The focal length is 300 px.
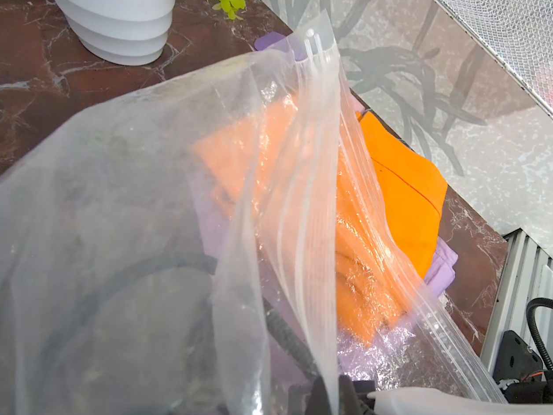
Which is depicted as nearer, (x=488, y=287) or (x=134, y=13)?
(x=134, y=13)

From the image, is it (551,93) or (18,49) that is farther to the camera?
(18,49)

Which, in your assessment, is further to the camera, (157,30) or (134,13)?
(157,30)

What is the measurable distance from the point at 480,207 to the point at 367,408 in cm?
55.1

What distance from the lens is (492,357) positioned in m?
0.346

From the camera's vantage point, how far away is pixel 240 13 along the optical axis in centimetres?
52.8

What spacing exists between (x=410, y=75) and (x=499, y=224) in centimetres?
32.3

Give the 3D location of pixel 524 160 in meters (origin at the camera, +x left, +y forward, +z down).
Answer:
(-0.418, 0.434, -0.077)

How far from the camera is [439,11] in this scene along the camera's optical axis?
16.80 inches

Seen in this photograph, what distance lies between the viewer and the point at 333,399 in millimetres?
77

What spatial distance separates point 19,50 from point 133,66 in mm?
101

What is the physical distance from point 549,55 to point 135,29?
1.570 ft

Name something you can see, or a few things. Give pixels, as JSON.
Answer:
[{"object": "zip strip", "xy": [315, 153]}]

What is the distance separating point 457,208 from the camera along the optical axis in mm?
467

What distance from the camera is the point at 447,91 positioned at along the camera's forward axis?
18.52 inches

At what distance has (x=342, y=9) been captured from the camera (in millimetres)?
529

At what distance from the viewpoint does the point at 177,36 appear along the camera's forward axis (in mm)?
460

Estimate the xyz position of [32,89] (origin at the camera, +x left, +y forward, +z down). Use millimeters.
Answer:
(242, 363, -112)
